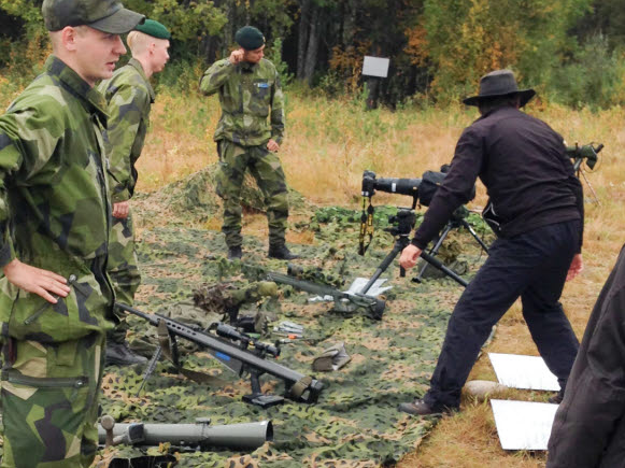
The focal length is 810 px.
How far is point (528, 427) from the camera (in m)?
4.605
